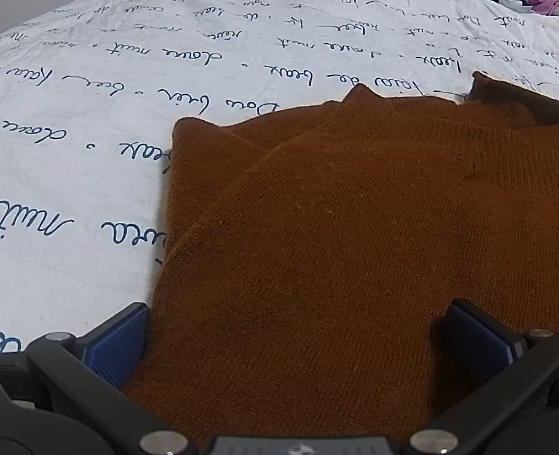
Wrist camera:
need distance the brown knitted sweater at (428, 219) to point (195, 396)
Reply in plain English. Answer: The estimated distance from point (195, 396) to the brown knitted sweater at (428, 219) is 0.114 meters.
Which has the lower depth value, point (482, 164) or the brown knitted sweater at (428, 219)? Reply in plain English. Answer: Of point (482, 164) and the brown knitted sweater at (428, 219), the shallower in depth is the brown knitted sweater at (428, 219).
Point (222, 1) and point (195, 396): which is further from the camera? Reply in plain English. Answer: Comparing how far point (222, 1) and point (195, 396) are from the camera, the farther is point (222, 1).
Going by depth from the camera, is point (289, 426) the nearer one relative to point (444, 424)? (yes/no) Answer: no
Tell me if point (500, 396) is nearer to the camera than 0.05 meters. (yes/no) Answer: no
